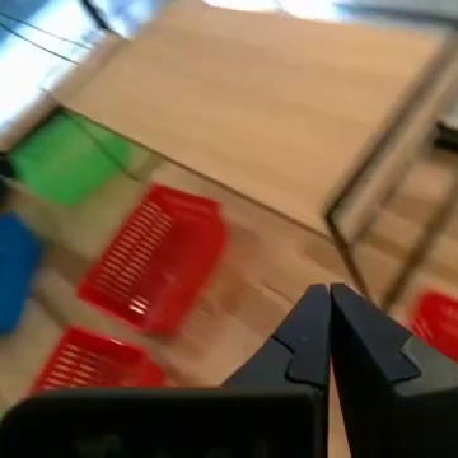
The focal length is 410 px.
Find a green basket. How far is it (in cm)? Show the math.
Location: (68, 158)
Endpoints: (46, 124), (96, 187)
Size in the image = sqrt((96 - 46)^2 + (187 - 124)^2) = 80 px
Physical size ≈ 12.0 cm
Depth = focal length * physical size / size in the image = 410 * 12.0 / 80 = 61.5 cm
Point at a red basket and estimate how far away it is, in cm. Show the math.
Location: (146, 279)
Endpoints: (122, 318), (196, 196)
Size in the image = sqrt((196 - 122)^2 + (318 - 196)^2) = 143 px
Physical size ≈ 16.0 cm
Depth = focal length * physical size / size in the image = 410 * 16.0 / 143 = 45.9 cm
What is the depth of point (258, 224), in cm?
48.3
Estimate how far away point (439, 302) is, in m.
0.350
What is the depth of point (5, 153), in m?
0.683
